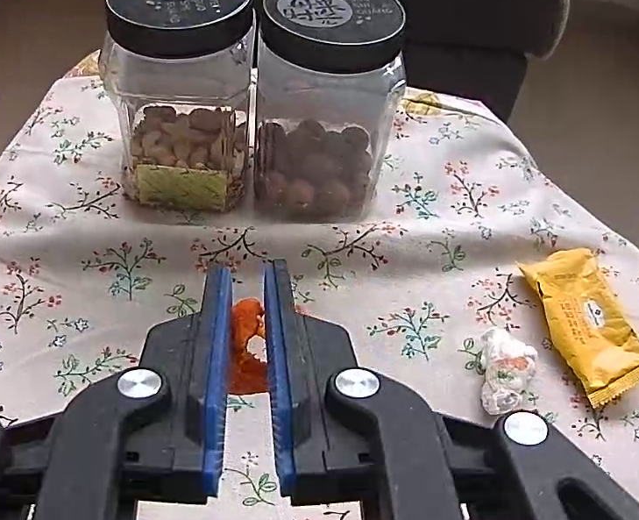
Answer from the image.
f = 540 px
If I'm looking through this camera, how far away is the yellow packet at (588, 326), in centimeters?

36.4

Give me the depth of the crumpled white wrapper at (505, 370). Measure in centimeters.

34.2

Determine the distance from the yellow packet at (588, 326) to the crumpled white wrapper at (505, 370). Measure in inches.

3.2

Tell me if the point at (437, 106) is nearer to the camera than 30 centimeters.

no

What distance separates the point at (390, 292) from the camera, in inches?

14.9

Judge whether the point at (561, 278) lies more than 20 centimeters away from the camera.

yes

